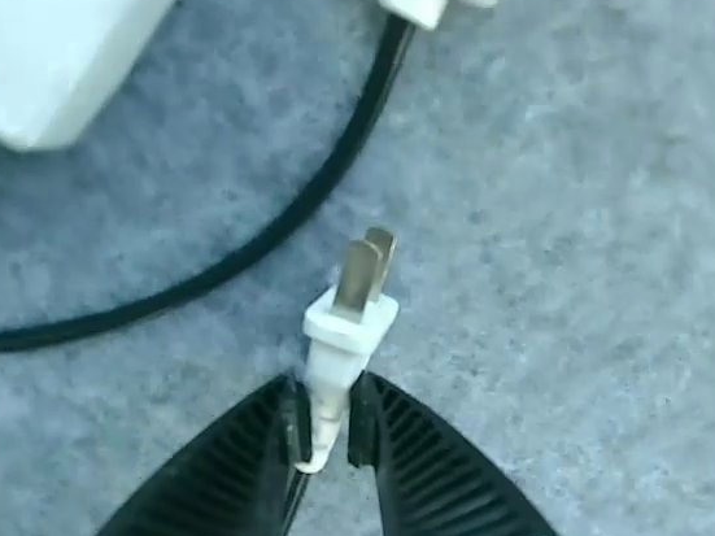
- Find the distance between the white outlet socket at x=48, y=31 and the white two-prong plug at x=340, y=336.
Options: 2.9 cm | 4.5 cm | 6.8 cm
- 6.8 cm
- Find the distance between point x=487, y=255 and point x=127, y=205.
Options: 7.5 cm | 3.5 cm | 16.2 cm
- 7.5 cm
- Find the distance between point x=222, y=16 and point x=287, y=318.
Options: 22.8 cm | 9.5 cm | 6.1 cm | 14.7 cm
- 6.1 cm
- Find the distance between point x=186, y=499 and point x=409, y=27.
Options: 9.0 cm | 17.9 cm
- 9.0 cm
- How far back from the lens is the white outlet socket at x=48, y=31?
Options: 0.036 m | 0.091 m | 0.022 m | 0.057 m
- 0.091 m
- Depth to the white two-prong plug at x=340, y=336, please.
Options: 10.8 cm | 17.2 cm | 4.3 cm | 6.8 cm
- 10.8 cm
